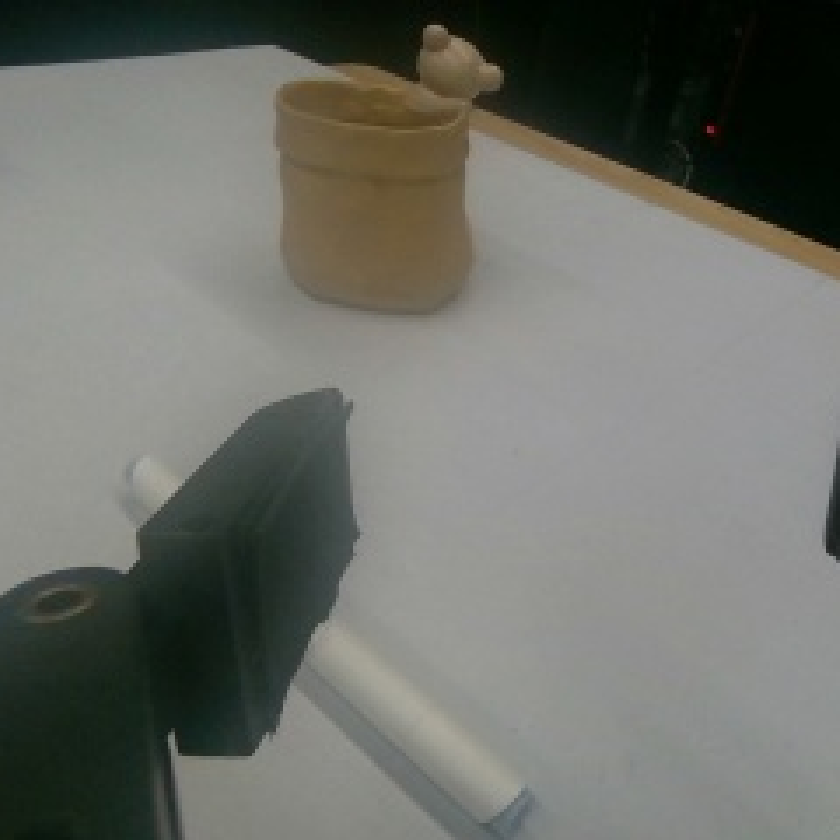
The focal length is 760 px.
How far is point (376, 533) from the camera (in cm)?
22.4
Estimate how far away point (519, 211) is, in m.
0.44
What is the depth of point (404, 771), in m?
0.17
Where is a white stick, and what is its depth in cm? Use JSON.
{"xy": [442, 747], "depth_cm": 16.2}
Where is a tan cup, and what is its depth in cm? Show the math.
Position in the image: (376, 232)
Edges: (374, 89), (374, 306)
Apparent size = 306 − 89 = 217 px
True size ≈ 9.3 cm
Distance = focal length × true size / apparent size = 760 × 9.3 / 217 = 32.6 cm
